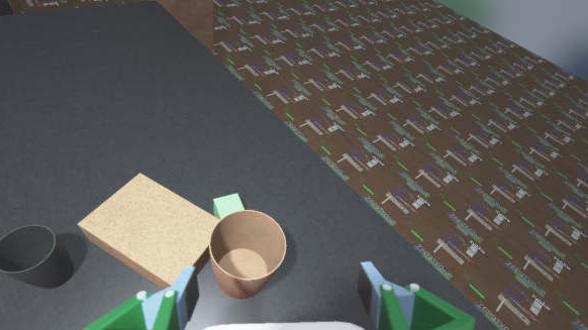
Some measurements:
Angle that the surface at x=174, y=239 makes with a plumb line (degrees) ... 90
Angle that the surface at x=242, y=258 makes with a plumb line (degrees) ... 90
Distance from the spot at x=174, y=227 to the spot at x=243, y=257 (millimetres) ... 105
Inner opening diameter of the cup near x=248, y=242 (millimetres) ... 84
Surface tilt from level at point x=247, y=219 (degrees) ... 87
